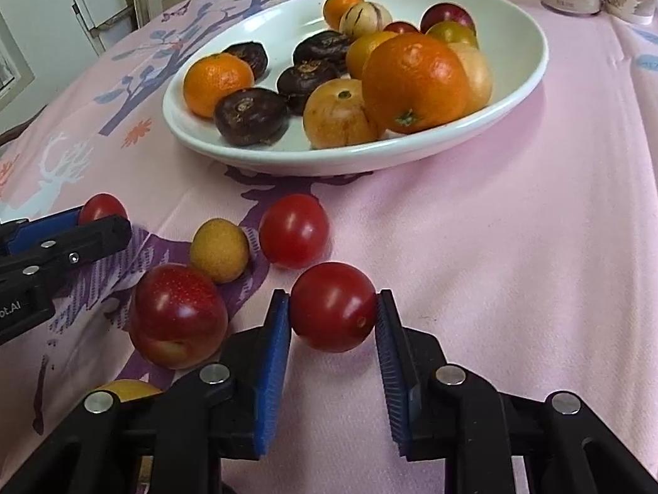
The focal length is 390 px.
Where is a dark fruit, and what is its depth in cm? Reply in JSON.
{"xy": [249, 116], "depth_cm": 20.5}
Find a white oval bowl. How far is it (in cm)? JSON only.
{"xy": [511, 40], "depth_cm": 22.3}
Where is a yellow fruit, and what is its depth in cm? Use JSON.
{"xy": [217, 253], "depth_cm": 15.4}
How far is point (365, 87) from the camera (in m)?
0.155
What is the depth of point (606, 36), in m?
0.244
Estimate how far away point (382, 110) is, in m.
0.152
